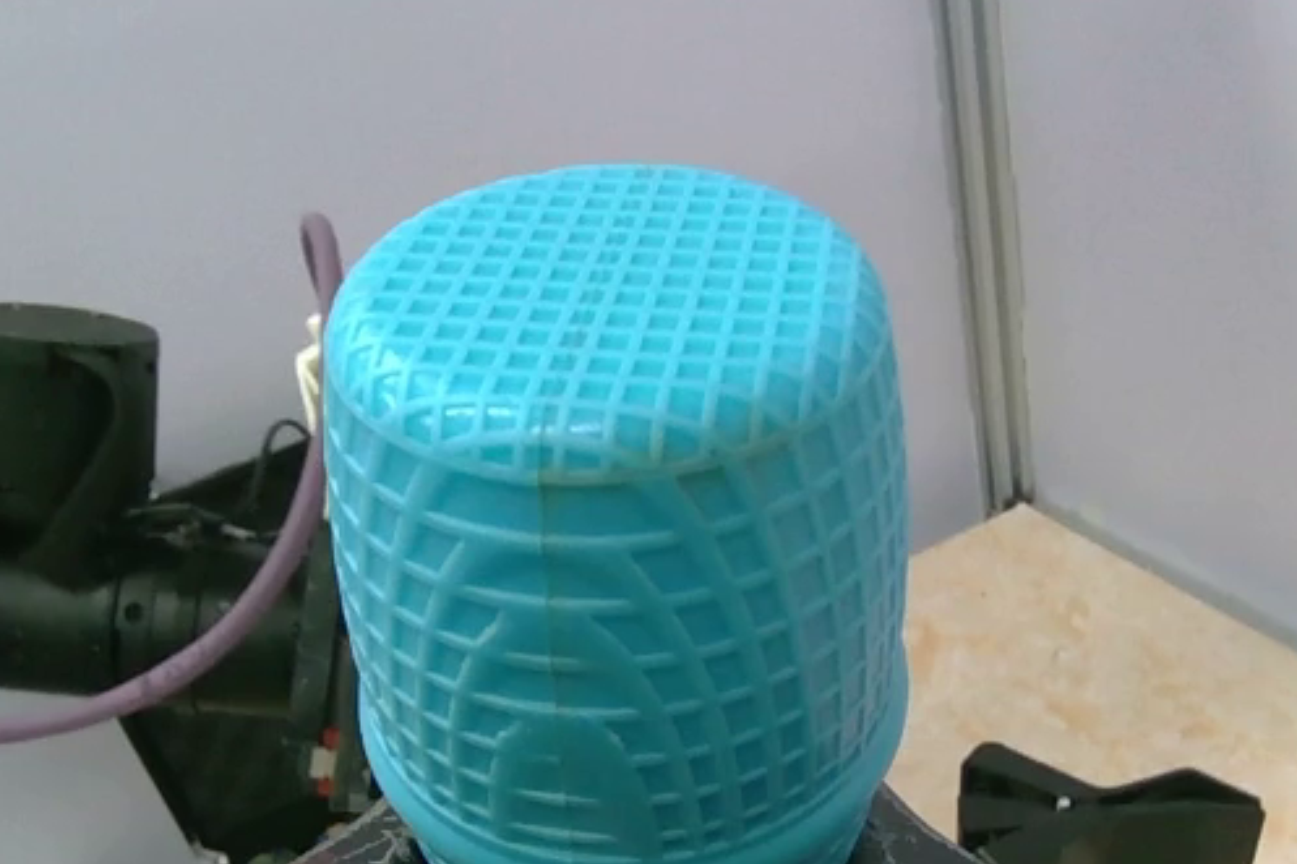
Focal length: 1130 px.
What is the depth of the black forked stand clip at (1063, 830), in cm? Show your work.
Physical size ≈ 8.0 cm
Edges: (958, 817), (1253, 856)
Size in pixels = √((1253 − 958)² + (856 − 817)²) = 298 px
Distance from the camera = focal length × physical size / size in pixels = 1130 × 8.0 / 298 = 30.3 cm
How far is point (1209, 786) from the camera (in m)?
0.302
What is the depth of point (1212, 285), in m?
0.650
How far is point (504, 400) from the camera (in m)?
0.066
